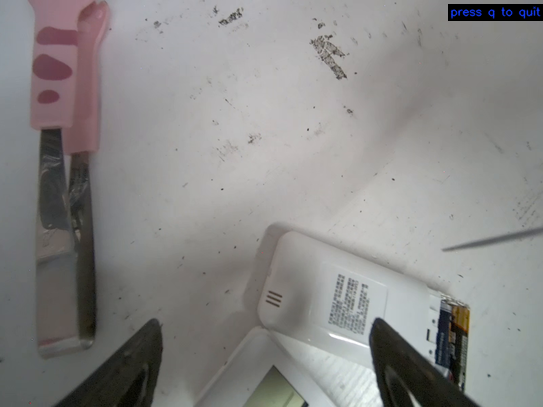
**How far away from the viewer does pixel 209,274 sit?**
Depth: 0.141m.

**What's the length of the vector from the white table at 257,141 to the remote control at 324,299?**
Looks like 0.109m.

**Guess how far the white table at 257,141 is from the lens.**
0.169m from the camera.

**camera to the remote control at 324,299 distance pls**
About 0.133m.

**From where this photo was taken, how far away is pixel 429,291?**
It's about 0.145m away.

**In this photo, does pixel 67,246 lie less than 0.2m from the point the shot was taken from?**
yes

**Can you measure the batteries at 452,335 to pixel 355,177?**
Straight line: 0.107m.

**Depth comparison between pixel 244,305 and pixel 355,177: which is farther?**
Probably pixel 355,177.

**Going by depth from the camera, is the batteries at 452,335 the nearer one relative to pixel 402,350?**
no

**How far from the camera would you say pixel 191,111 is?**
Around 0.168m.

